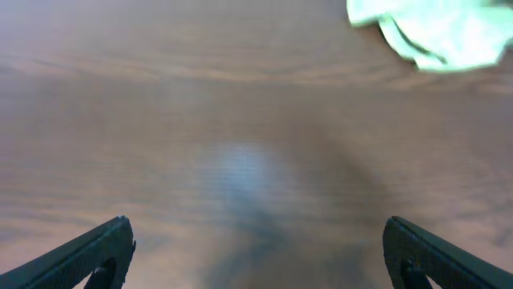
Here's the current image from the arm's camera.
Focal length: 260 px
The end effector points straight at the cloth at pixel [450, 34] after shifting 26.1 centimeters right and 6.0 centimeters up.
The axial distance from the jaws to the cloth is 30.5 centimeters.
